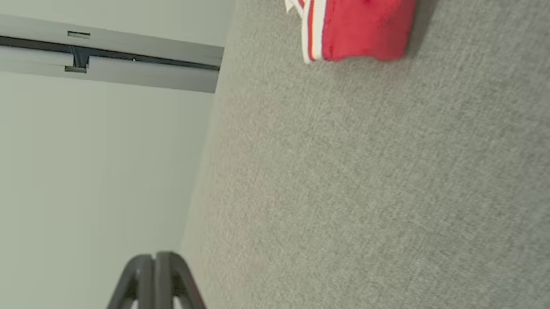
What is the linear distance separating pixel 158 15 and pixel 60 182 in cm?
32.8

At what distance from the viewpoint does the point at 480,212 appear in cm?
18.8

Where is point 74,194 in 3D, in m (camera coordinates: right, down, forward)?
(-0.358, 0.067, 0.841)

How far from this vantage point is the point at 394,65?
0.761 feet

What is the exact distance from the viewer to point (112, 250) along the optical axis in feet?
3.00

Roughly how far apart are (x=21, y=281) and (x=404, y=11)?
89.3 cm

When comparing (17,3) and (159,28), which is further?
(159,28)

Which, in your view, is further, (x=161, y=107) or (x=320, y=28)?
(x=161, y=107)

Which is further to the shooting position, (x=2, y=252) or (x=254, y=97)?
(x=2, y=252)

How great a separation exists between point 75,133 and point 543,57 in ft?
2.45

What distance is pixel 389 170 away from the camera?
0.23 metres

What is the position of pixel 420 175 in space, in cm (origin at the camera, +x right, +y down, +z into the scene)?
(5.4, 0.9, 21.2)

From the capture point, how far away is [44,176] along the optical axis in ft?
2.65

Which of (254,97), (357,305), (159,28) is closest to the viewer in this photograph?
(357,305)

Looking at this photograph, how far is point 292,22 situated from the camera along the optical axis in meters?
0.32

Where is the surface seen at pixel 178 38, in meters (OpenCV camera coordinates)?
(-0.157, -0.189, 0.820)

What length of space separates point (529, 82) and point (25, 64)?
28.41 inches

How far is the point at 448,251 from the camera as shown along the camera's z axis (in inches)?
7.73

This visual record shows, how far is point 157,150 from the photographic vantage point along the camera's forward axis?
0.87 m

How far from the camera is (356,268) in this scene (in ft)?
0.77

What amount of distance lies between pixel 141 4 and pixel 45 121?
24.3 cm

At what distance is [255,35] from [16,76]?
1.717ft

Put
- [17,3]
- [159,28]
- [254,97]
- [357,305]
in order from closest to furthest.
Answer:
[357,305], [254,97], [17,3], [159,28]
